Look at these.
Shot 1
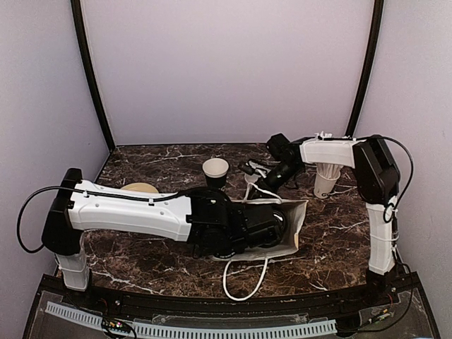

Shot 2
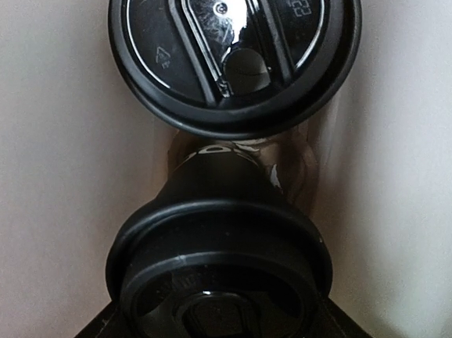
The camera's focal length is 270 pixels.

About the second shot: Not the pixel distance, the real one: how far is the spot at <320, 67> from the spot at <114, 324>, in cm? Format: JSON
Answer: {"result_cm": 10.6}
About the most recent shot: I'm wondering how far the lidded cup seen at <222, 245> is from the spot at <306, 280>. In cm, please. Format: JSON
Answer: {"result_cm": 2.5}
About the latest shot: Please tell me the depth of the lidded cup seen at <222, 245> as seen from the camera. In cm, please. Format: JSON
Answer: {"result_cm": 6.2}
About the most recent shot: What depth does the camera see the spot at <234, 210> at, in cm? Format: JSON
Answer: {"result_cm": 7.2}
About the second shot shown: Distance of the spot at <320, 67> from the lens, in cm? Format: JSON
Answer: {"result_cm": 8.6}
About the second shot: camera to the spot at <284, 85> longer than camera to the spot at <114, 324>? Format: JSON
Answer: {"result": true}
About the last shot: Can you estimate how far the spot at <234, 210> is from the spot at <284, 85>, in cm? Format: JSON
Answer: {"result_cm": 4.8}
